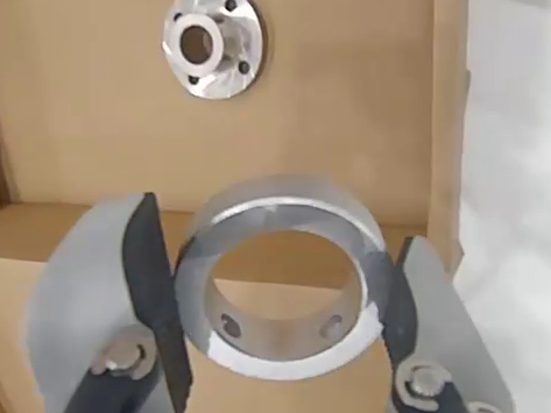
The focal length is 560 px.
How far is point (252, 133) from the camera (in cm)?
29.2
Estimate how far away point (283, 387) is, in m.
0.286
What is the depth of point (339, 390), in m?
0.275
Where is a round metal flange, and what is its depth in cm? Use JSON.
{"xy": [211, 41], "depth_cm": 28.5}
